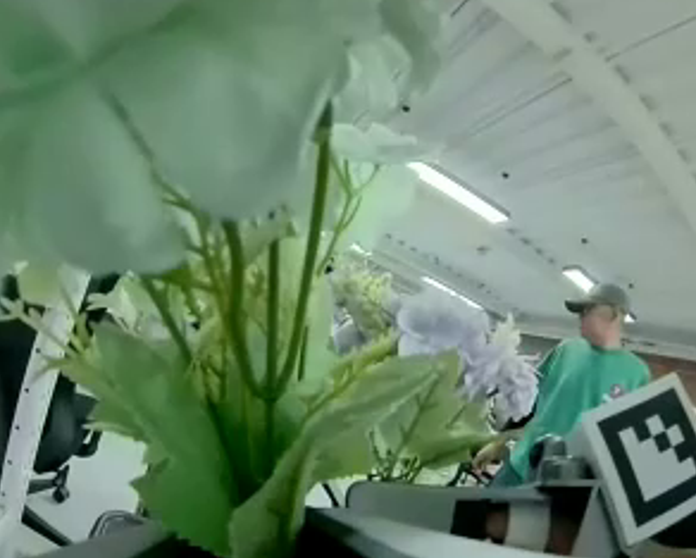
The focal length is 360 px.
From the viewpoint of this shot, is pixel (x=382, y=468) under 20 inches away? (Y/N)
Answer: Y.
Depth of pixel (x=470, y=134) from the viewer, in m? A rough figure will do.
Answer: It's roughly 2.79 metres from the lens.
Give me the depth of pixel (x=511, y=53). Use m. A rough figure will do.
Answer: It's 1.94 metres away.
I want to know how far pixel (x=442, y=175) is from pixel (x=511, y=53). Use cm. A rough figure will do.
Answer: The distance is about 96 centimetres.
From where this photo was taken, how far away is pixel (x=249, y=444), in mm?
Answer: Estimated at 78 millimetres.
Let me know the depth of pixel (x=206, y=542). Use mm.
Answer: Its depth is about 66 millimetres.
